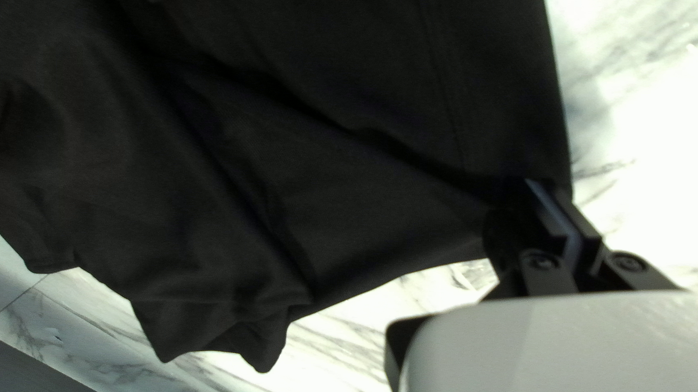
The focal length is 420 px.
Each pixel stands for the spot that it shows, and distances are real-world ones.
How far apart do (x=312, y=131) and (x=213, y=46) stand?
0.045 meters

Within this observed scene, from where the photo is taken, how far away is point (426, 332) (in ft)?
0.243

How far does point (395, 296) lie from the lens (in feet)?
0.756

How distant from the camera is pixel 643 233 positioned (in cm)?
16.7

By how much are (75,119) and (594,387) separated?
175mm

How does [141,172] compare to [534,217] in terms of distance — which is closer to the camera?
[534,217]

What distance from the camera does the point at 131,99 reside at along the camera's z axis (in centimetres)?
15.2

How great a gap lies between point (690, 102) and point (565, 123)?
36mm

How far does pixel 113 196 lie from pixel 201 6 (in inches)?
3.90

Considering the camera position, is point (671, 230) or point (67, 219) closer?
point (671, 230)

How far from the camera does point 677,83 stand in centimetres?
12.9

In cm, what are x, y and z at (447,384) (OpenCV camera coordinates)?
(1.5, 2.9, 6.4)

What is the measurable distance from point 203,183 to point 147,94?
1.61 inches

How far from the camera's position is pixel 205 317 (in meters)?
0.241

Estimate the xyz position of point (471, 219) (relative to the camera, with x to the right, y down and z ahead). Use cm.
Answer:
(4.9, 1.0, 16.7)

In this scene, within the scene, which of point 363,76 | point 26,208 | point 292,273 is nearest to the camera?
point 363,76

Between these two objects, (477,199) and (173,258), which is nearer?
(477,199)

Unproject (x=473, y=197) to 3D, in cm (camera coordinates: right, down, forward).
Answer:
(4.8, 0.1, 16.3)

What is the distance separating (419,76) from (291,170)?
6.5cm

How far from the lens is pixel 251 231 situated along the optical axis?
0.187 meters

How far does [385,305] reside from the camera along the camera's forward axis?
23.8 centimetres

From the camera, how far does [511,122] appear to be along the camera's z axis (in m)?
0.144

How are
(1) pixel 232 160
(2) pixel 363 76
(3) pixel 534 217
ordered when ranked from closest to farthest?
(3) pixel 534 217, (2) pixel 363 76, (1) pixel 232 160
